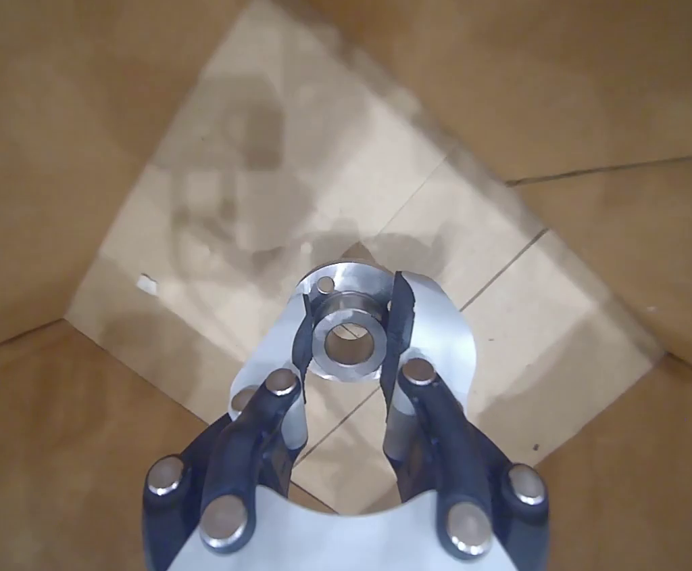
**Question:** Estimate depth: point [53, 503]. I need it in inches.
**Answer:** 4.8

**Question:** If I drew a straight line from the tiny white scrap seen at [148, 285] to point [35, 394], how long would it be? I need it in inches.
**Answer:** 2.9

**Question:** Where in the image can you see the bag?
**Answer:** No bag visible.

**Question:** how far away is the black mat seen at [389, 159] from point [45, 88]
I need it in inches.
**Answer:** No black mat in view.

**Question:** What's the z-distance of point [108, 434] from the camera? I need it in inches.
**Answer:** 6.3

